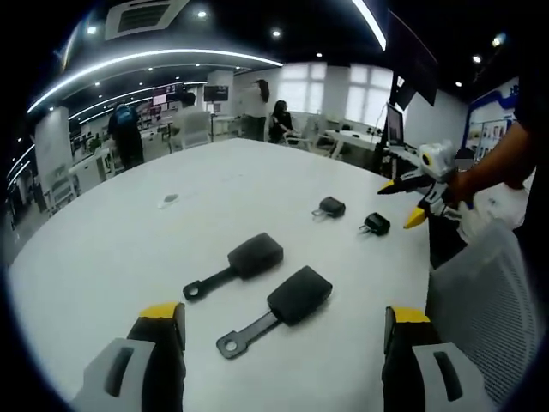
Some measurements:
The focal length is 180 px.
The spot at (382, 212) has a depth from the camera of 447 millimetres.
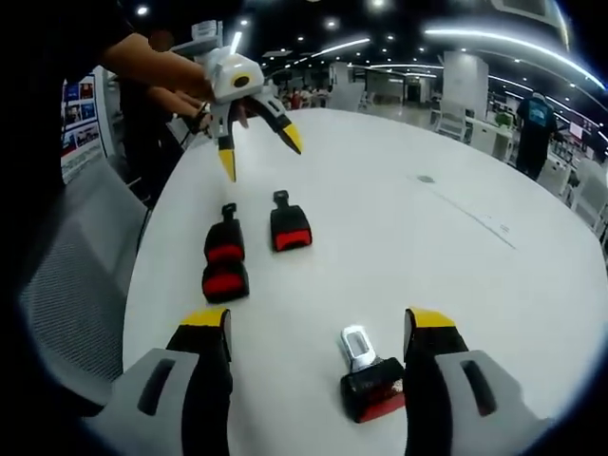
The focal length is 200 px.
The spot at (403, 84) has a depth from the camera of 4075 millimetres.
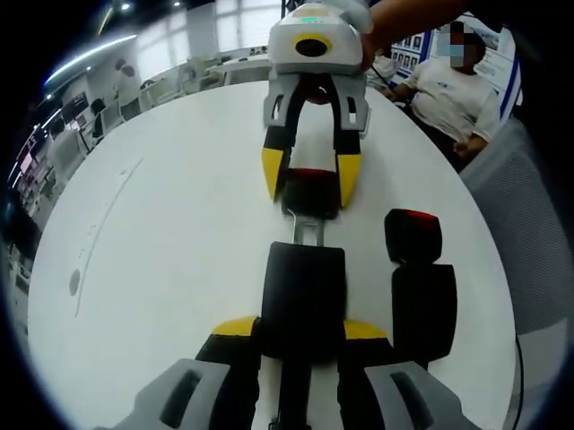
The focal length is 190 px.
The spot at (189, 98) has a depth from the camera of 482 millimetres.
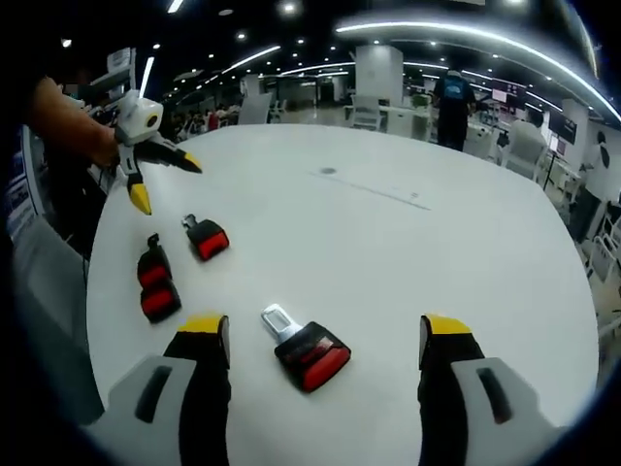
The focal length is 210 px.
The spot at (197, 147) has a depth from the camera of 1075 millimetres.
